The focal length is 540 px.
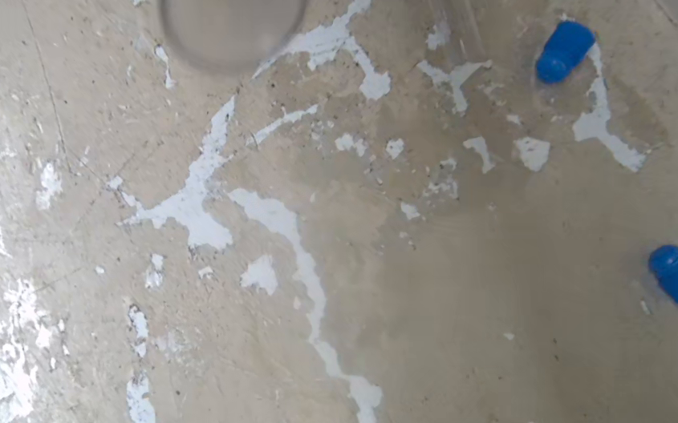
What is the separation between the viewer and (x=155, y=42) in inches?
9.07

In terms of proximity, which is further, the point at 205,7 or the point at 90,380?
the point at 205,7

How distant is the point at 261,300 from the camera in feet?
0.74

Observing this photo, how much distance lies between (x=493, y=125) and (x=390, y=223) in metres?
0.06

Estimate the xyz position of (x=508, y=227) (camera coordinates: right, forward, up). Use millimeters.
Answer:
(69, 253, -8)

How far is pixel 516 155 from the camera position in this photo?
258mm

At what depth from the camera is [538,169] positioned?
25.9 cm

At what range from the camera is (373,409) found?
0.760ft

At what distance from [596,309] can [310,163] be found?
135 mm

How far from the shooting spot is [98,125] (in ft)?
0.72

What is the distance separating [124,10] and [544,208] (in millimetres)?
199

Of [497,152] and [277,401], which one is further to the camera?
[497,152]

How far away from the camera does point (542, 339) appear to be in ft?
0.82

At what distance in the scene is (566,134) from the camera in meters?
0.26

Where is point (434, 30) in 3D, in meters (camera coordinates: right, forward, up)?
(0.038, 0.257, 0.073)

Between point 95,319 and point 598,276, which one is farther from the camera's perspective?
point 598,276

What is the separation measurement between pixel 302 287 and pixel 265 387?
0.140 ft
